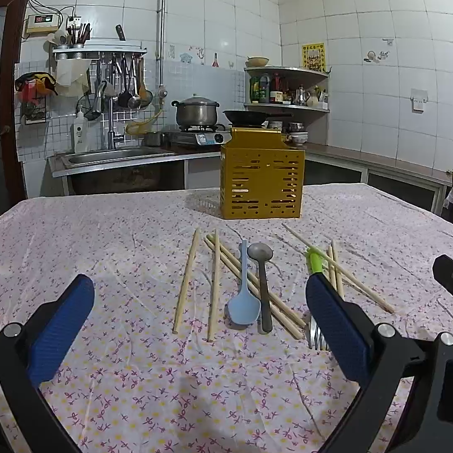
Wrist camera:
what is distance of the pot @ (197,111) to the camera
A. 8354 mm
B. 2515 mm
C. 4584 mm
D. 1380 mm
D
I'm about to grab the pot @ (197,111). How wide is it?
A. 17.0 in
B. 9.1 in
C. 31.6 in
B
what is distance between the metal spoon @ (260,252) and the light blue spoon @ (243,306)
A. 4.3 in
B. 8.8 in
A
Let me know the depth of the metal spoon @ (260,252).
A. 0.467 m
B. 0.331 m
B
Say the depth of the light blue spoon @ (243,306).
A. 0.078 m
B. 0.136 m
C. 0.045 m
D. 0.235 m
D
